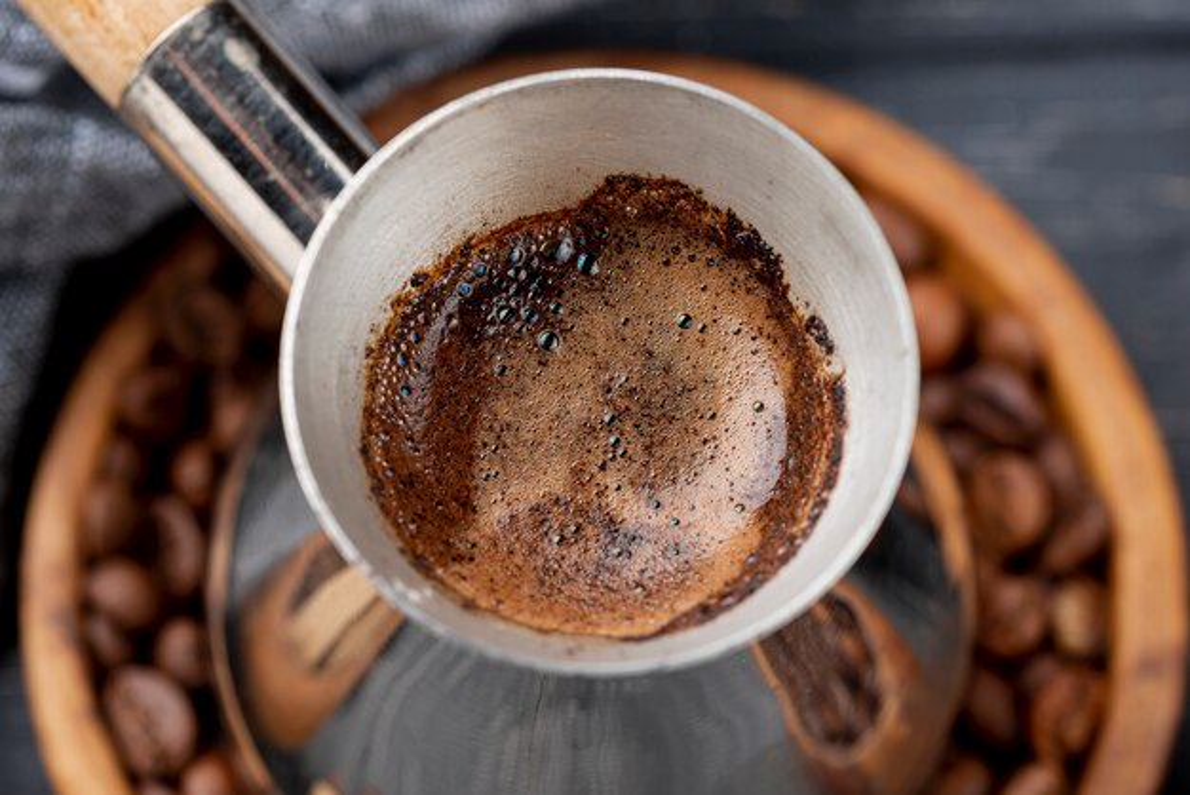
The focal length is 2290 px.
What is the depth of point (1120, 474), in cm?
22.0
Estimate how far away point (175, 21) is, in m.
0.162
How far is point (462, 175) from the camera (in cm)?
15.7
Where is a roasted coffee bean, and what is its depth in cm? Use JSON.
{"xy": [149, 721], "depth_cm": 21.3}
